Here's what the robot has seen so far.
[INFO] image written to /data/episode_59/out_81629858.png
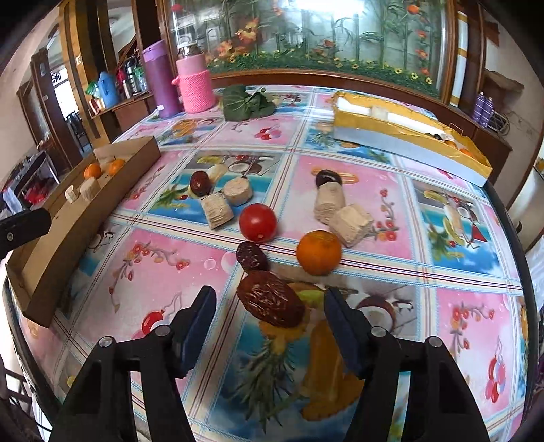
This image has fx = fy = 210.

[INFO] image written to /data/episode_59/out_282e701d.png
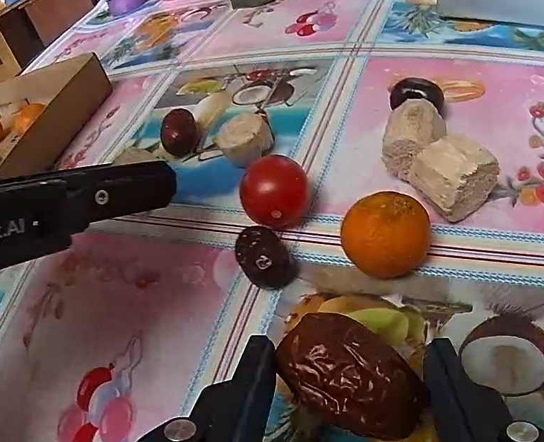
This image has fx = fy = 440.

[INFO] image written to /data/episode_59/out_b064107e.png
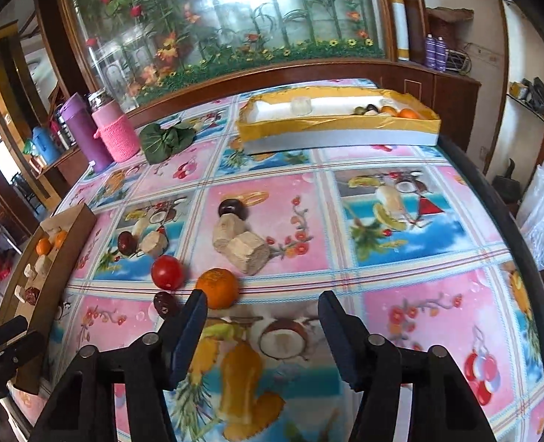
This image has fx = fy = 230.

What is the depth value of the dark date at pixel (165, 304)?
About 15.6 centimetres
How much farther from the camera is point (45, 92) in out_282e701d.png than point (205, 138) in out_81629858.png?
6.1 centimetres
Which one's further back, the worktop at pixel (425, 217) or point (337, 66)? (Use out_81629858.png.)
Point (337, 66)
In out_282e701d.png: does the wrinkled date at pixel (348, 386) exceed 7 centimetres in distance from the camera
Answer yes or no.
Yes
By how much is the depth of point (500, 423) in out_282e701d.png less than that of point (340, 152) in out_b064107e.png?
21.2 centimetres
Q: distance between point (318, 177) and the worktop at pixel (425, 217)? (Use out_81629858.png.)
About 12.4 centimetres
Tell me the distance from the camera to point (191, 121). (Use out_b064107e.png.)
About 47.6 centimetres
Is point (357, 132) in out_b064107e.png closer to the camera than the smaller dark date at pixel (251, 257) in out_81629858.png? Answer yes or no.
No
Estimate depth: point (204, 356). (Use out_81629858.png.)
About 11.3 centimetres
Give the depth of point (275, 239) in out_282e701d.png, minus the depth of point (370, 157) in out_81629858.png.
-7.7 centimetres
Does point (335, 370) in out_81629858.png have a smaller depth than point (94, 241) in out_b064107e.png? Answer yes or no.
Yes
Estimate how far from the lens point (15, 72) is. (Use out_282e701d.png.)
About 190.7 centimetres
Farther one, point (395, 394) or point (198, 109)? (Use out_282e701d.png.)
Point (198, 109)
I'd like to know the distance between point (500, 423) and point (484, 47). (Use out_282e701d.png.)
About 24.1 centimetres
